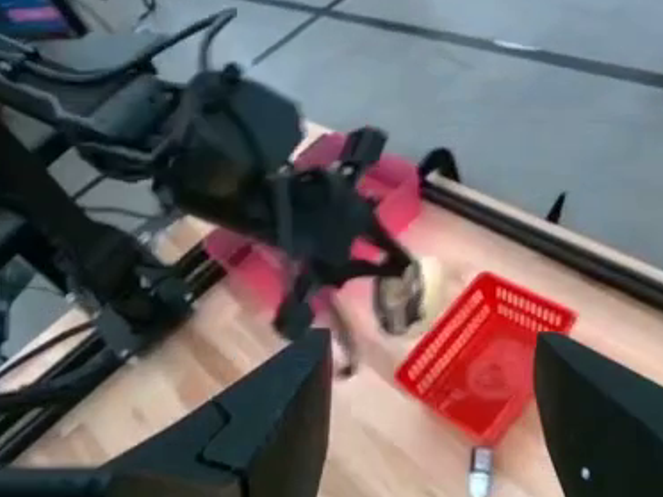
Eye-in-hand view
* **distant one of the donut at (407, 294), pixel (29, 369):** pixel (29, 369)
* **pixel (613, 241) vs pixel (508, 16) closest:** pixel (613, 241)
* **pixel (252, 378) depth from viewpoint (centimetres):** 8.4
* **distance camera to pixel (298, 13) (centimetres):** 369.5
